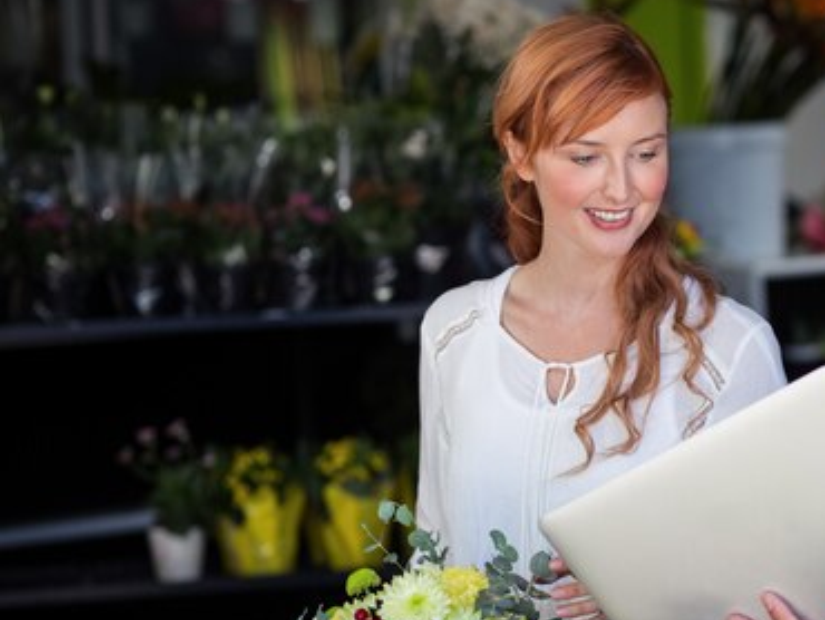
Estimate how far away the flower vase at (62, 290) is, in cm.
437.5
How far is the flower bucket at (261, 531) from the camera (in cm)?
452.3
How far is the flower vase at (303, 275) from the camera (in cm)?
453.9
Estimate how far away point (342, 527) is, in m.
4.574
